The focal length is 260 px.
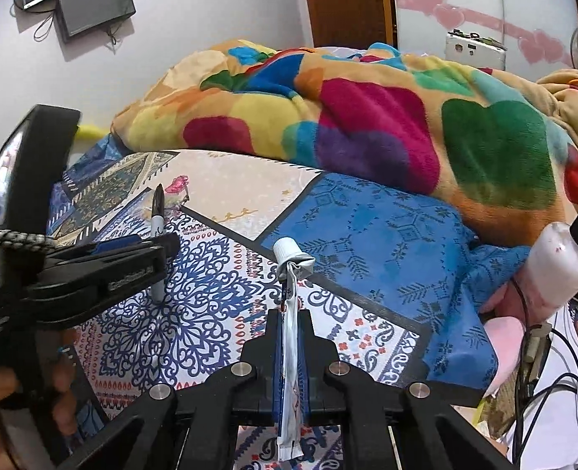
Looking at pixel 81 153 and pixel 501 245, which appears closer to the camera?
pixel 501 245

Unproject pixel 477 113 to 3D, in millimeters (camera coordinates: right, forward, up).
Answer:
(212, 211, 142)

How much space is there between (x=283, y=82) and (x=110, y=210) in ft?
1.045

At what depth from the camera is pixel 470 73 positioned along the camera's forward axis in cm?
23.9

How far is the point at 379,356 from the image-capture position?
0.403 feet

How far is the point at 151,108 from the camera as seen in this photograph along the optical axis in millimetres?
463

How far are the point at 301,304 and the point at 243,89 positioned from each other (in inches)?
17.46

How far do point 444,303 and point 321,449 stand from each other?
11.1 cm

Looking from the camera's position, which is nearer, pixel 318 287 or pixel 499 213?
pixel 318 287

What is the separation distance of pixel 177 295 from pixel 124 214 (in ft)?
0.529

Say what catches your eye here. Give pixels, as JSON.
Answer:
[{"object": "flattened white toothpaste tube", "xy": [290, 355]}, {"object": "white pump bottle", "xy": [560, 267]}]

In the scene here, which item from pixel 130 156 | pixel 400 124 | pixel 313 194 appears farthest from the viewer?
pixel 130 156

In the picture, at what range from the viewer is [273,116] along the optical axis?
32.9 cm

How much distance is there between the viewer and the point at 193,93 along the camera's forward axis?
445mm

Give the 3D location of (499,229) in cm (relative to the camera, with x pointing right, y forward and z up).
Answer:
(21.5, 19.9, 1.1)

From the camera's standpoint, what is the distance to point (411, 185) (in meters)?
0.235

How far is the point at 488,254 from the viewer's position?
18.6cm

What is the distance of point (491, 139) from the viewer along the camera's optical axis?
0.200 metres
